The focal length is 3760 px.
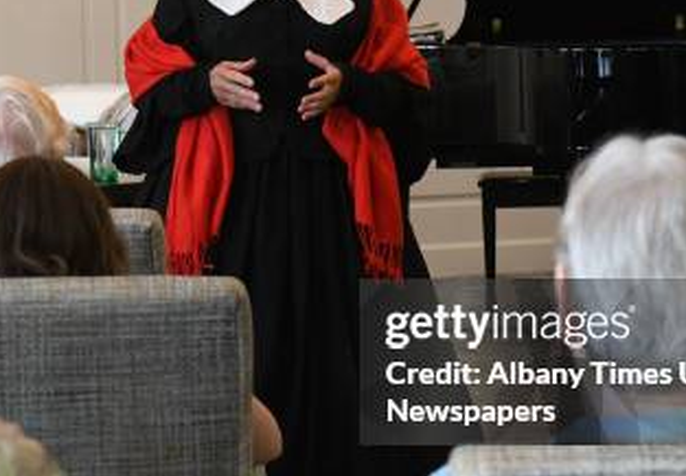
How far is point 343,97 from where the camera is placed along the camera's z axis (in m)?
6.64

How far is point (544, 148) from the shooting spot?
10.1 metres

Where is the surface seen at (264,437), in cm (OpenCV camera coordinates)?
(-10, 25, 469)

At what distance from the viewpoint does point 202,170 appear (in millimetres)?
6688

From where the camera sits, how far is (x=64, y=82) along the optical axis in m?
12.7

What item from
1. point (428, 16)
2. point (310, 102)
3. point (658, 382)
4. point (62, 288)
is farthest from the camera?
point (428, 16)

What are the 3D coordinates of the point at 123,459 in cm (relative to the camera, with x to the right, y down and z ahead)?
(-25, 25, 423)

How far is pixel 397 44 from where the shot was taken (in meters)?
6.88

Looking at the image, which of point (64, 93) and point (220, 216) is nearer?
point (220, 216)

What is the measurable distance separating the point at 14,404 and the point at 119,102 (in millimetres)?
4923

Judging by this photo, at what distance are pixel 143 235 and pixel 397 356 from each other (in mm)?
2455

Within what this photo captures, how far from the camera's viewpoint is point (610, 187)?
308 centimetres

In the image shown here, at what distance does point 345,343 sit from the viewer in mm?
6710

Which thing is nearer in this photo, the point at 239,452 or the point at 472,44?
the point at 239,452

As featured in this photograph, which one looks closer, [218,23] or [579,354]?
[579,354]

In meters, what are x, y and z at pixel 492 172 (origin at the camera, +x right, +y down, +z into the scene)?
(0.50, -0.22, 12.54)

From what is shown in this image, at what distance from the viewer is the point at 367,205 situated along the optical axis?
6703 mm

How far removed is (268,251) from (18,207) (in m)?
2.47

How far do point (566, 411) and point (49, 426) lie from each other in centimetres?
277

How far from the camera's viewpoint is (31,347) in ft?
13.3

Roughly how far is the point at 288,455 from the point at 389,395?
780 millimetres

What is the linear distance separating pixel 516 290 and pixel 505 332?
3118 millimetres

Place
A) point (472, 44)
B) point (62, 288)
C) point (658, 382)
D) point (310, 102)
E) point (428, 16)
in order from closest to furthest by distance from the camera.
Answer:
point (658, 382), point (62, 288), point (310, 102), point (472, 44), point (428, 16)
